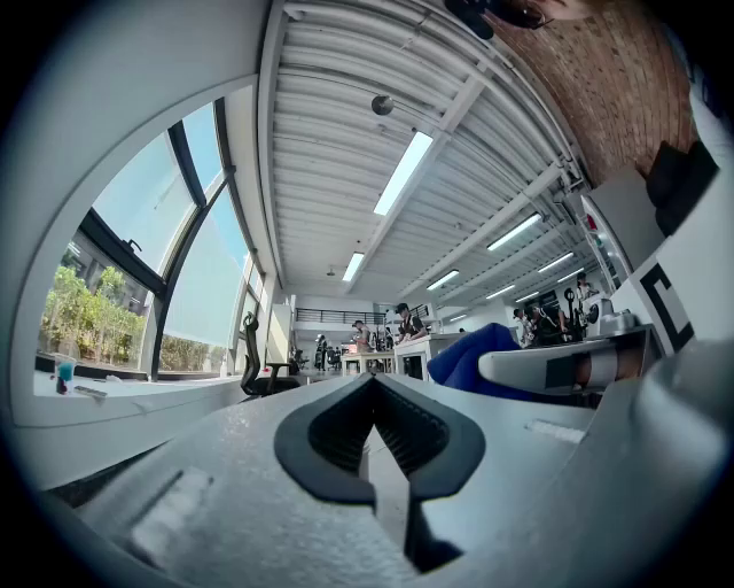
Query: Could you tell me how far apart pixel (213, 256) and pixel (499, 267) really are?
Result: A straight line from pixel (213, 256) to pixel (499, 267) would be 5.98 m long.
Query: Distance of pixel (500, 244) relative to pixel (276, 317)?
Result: A straight line from pixel (276, 317) to pixel (500, 244) would be 4.75 m long.
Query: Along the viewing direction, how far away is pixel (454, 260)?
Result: The estimated depth of pixel (454, 260) from the camera is 3.79 m.
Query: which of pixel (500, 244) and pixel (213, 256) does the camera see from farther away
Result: Out of pixel (500, 244) and pixel (213, 256), the one further from the camera is pixel (500, 244).
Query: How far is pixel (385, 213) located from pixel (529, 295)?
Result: Straight-line distance, pixel (385, 213) to pixel (529, 295): 5.44 m.
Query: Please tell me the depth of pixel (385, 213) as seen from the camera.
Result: Pixel (385, 213) is at a depth of 2.28 m.
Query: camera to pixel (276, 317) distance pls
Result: From the lens, pixel (276, 317) is about 3.35 m away.
